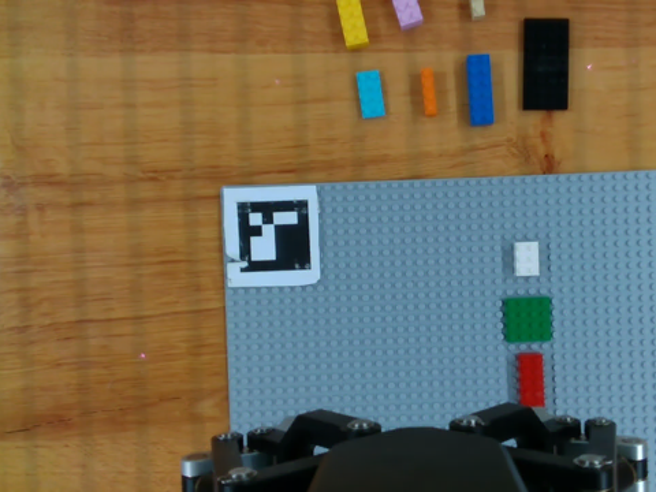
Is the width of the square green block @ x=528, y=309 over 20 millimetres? Yes.
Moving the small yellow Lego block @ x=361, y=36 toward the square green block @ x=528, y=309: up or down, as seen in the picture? down
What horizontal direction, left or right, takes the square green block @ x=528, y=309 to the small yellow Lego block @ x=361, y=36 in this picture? left
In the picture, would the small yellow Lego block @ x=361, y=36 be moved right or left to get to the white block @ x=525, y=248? right
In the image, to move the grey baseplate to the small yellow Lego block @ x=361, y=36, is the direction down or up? up
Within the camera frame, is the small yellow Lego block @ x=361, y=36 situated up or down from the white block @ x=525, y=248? up
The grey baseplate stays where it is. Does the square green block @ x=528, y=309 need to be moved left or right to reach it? left
